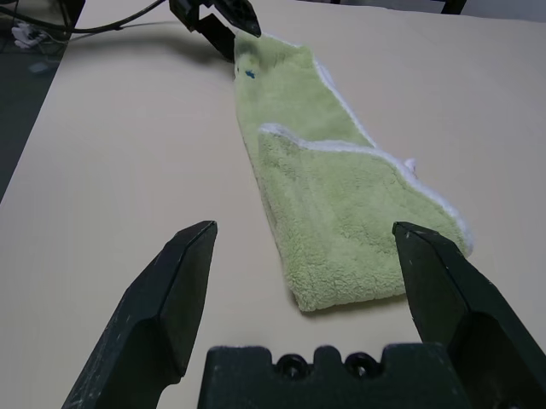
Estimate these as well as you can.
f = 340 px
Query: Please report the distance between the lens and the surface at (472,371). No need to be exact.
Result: approx. 8 centimeters
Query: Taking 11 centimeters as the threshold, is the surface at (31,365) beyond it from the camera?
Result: yes
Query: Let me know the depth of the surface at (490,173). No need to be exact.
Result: approx. 34 centimeters
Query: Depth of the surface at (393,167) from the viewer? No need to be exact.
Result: approx. 27 centimeters
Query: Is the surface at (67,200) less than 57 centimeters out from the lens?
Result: yes
